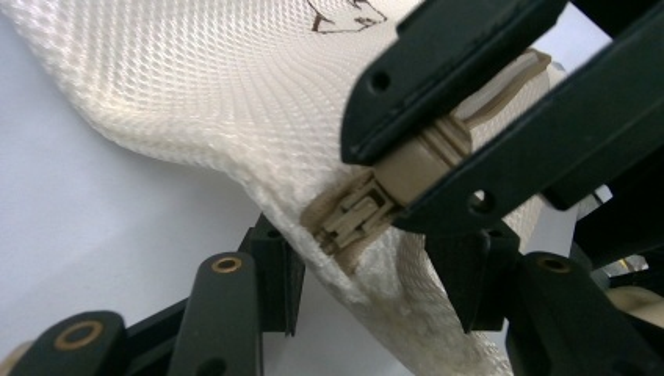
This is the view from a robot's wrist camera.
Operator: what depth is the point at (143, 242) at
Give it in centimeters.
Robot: Looks like 9.8 centimeters.
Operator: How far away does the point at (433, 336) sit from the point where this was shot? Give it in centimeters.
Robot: Around 7.6 centimeters.
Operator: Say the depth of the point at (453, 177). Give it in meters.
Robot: 0.045 meters.
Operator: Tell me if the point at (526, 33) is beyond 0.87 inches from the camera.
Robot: Yes.
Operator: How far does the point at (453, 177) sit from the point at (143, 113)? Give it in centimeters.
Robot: The distance is about 8.9 centimeters.
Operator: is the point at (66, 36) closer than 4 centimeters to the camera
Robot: No.
